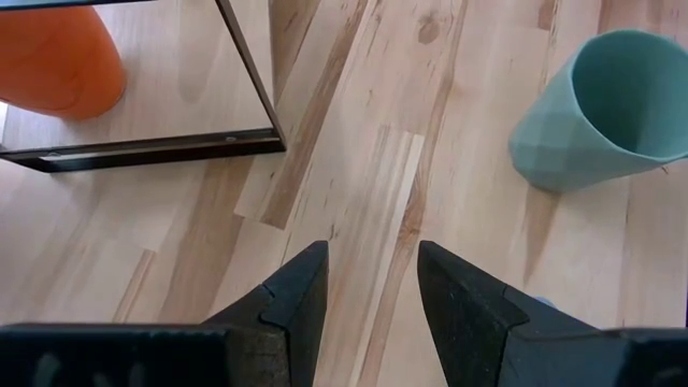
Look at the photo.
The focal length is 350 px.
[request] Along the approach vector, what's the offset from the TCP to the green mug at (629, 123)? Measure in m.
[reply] Ignoring sideways offset, the green mug at (629, 123) is ahead of the fingertips along the gripper's pointing direction by 0.164 m.
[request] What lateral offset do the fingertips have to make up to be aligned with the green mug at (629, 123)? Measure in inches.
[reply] For the fingers to line up with the green mug at (629, 123), the hand should shift 7.9 in to the right.
